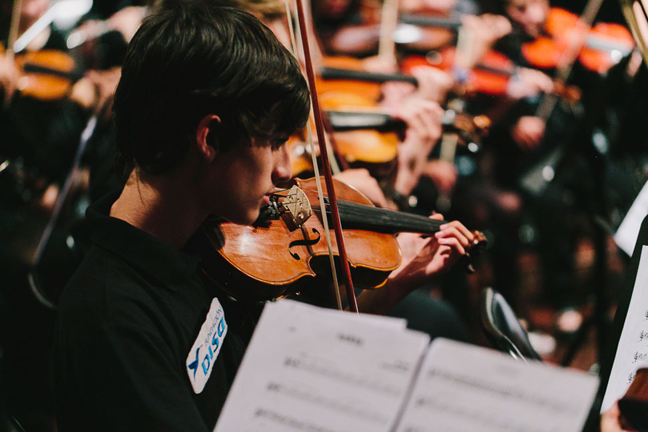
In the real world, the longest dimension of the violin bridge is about 4.4 cm.
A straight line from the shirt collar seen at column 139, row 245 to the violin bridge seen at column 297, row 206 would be 21.8 cm long.
